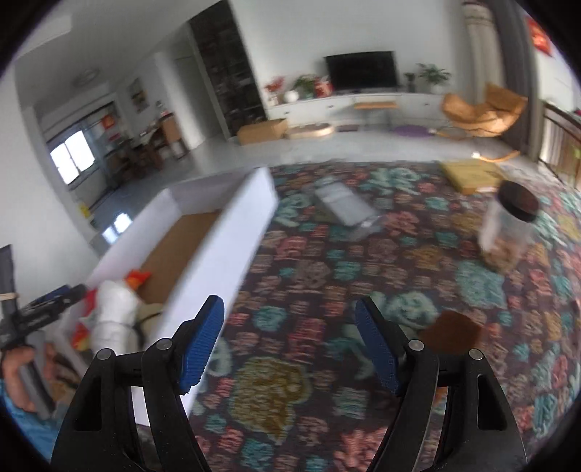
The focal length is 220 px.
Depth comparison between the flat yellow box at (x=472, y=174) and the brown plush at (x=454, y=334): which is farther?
the flat yellow box
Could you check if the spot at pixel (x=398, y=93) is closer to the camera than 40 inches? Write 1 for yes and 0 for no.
0
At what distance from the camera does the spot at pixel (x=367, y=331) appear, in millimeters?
about 89 millimeters
